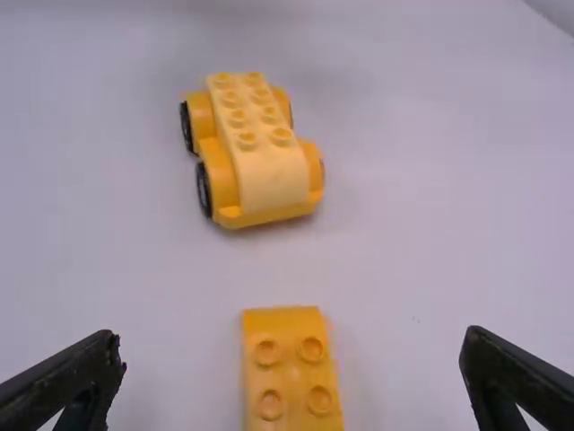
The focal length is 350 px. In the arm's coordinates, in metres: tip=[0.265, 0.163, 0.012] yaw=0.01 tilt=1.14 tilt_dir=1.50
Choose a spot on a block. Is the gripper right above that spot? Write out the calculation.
Block: at (291, 380)
Spot straight below the gripper: (273, 381)
Offset right in the picture ≈ 0.006 m
Offset up in the picture ≈ 0.001 m
Picture right, in the arm's axes = (cos(yaw), sin(yaw)) = (cos(0.01), sin(0.01)) = (1.000, 0.010)
Picture up, in the arm's axes = (-sin(yaw), cos(yaw)) = (-0.010, 1.000)
Move = offset right × picture right + offset up × picture up = 0.006 × (1.000, 0.010) + 0.001 × (-0.010, 1.000) = (0.006, 0.001) m
New position = tip + move = (0.265, 0.163) + (0.006, 0.001) = (0.271, 0.164) m
Length of the move = √(0.006² + 0.001²) = 0.006 m
Lined up (within 0.02 m)? 0.006 < 0.02, so yes
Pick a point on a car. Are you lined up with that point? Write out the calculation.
Car: at (263, 171)
Spot straight below the gripper: (273, 381)
Offset right in the picture ≈ -0.010 m
Offset up in the picture ≈ 0.086 m
Picture right, in the arm's axes = (cos(yaw), sin(yaw)) = (cos(0.01), sin(0.01)) = (1.000, 0.010)
Picture up, in the arm's axes = (-sin(yaw), cos(yaw)) = (-0.010, 1.000)
Move = offset right × picture right + offset up × picture up = -0.010 × (1.000, 0.010) + 0.086 × (-0.010, 1.000) = (-0.011, 0.086) m
New position = tip + move = (0.265, 0.163) + (-0.011, 0.086) = (0.254, 0.249) m
Length of the move = √((-0.011)² + 0.086²) = 0.087 m
Lined up (within 0.02 m)? 0.087 ≥ 0.02, so no
